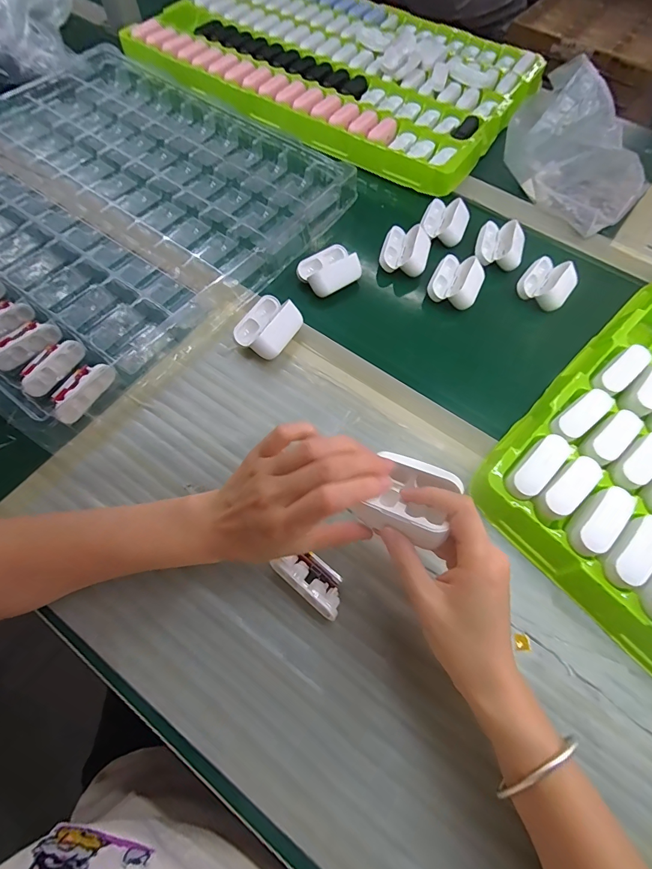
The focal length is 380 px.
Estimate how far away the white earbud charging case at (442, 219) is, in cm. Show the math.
Edge pixels: (453, 199), (453, 247)
Real size ~ 5.8 cm
Size in pixels = 247 - 199 = 48 px
Distance = focal length * real size / size in pixels = 380 * 5.8 / 48 = 45.9 cm
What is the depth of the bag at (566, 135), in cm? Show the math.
Edge pixels: (533, 94), (623, 217)
Real size ~ 18.1 cm
Size in pixels = sqrt((623 - 533)**2 + (217 - 94)**2) = 152 px
Distance = focal length * real size / size in pixels = 380 * 18.1 / 152 = 45.3 cm
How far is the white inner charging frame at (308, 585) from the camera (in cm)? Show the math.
Edge pixels: (271, 561), (335, 619)
Real size ~ 6.7 cm
Size in pixels = sqrt((335 - 271)**2 + (619 - 561)**2) = 86 px
Distance = focal length * real size / size in pixels = 380 * 6.7 / 86 = 29.6 cm
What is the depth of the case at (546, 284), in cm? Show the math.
Edge pixels: (569, 261), (543, 311)
Real size ~ 6.5 cm
Size in pixels = sqrt((569 - 543)**2 + (311 - 261)**2) = 56 px
Distance = focal length * real size / size in pixels = 380 * 6.5 / 56 = 44.1 cm
